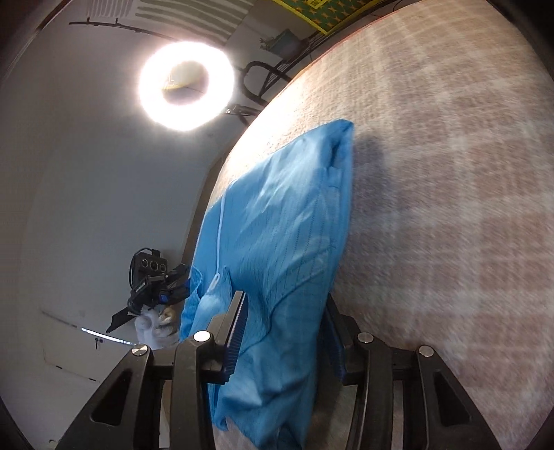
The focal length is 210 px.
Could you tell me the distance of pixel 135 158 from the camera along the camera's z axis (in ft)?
6.81

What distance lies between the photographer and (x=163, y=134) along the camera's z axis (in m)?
2.09

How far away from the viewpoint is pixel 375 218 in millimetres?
114

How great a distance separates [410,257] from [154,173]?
110.82 inches

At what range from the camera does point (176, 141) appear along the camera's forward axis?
7.275ft

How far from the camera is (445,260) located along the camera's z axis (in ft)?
0.24

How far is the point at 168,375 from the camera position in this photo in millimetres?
66

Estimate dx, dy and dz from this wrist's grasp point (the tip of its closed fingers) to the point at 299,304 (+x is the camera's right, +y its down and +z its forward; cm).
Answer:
(0.9, -0.5, -2.7)

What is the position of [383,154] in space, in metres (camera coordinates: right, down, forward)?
(0.068, -0.056, 0.119)

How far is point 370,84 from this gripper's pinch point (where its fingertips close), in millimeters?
198

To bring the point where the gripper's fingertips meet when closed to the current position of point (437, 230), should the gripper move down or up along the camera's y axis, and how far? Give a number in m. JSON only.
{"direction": "up", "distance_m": 0.041}

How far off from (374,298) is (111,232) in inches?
106.57

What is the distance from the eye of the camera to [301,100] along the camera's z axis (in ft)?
0.84

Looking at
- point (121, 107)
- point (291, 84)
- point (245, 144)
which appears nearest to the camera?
point (291, 84)

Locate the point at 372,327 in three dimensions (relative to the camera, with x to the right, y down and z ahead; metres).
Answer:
(0.048, 0.044, 0.095)

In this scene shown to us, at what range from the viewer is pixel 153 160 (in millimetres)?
2213

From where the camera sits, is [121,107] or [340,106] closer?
[340,106]

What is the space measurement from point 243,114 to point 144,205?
220.4cm

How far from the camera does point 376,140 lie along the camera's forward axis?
12.6 cm

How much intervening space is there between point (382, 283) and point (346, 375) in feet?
0.17

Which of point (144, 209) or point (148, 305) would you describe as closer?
point (148, 305)

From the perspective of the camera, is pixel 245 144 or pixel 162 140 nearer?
pixel 245 144

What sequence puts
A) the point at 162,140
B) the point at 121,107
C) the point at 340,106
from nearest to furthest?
the point at 340,106 → the point at 121,107 → the point at 162,140

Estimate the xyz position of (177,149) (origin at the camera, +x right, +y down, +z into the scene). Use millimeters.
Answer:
(-1327, -1192, 2374)

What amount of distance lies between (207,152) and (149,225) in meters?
1.13

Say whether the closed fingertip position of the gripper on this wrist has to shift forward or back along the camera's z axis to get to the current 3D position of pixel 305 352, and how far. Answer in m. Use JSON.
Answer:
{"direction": "back", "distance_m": 0.030}

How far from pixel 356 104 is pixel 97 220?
2.76 metres
